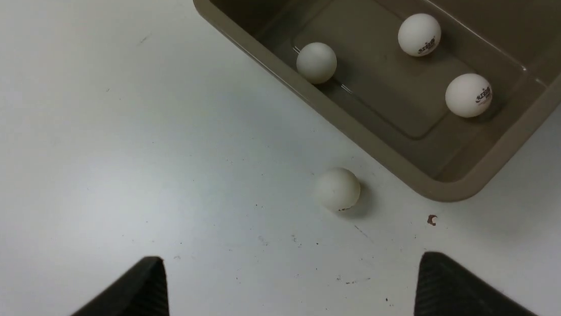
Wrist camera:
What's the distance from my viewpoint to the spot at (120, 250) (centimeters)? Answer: 44.3
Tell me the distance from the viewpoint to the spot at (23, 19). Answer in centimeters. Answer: 54.5
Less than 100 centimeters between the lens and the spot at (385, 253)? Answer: Yep
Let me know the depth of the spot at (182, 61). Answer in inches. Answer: 20.0
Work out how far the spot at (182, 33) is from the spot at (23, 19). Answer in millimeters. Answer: 197
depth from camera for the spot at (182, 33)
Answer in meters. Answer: 0.520
